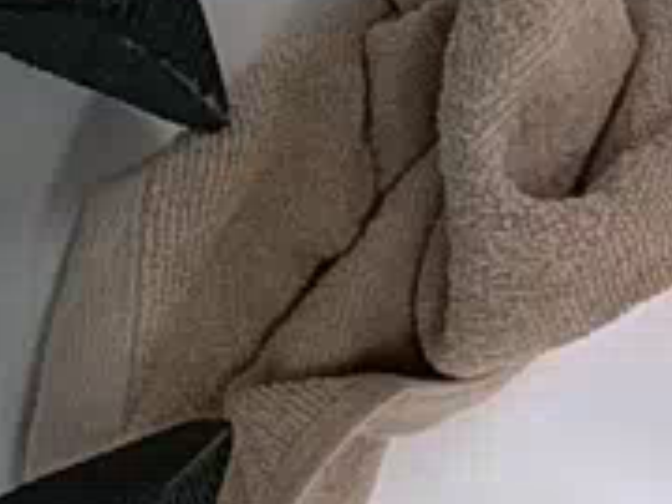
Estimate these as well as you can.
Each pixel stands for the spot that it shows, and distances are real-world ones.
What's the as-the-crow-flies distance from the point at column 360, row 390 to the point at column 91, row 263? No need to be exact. About 6 centimetres.
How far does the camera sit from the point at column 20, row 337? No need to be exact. About 19 centimetres.
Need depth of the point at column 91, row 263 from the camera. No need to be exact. About 19 centimetres.
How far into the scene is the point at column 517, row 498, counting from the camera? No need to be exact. About 33 centimetres.
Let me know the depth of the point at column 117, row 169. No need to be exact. About 20 centimetres.
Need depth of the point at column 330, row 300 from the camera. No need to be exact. About 21 centimetres.
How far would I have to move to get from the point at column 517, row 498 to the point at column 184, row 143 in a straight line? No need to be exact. About 21 centimetres.
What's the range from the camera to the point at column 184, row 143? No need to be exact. About 19 centimetres.
